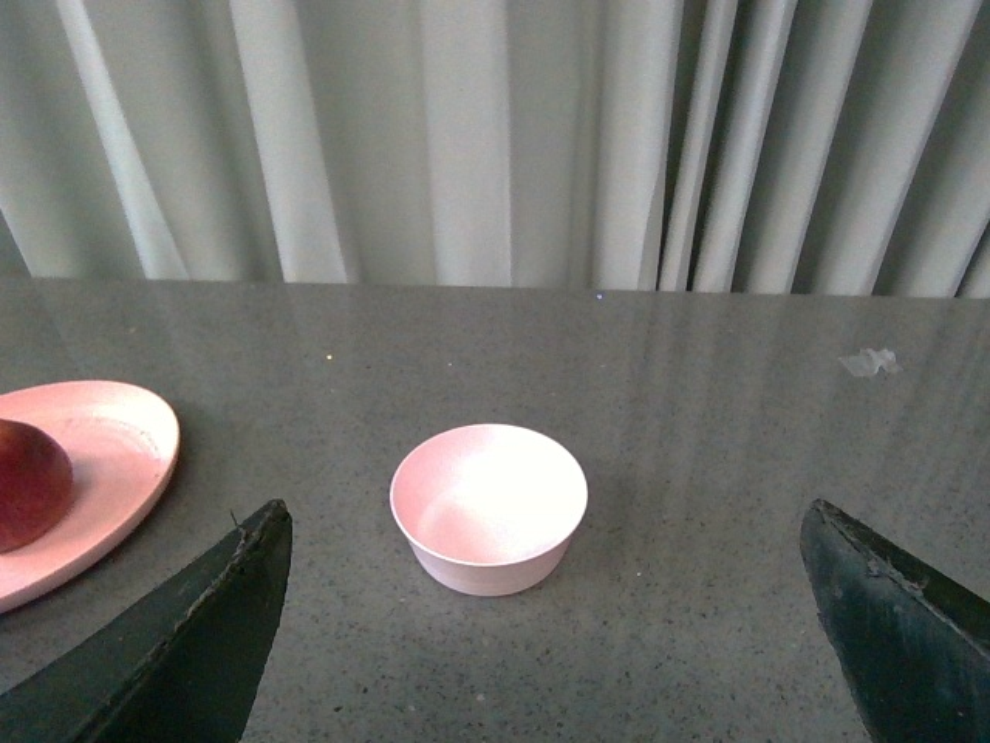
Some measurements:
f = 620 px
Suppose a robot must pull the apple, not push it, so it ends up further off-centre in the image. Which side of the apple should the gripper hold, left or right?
left
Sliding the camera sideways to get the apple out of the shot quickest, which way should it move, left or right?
right
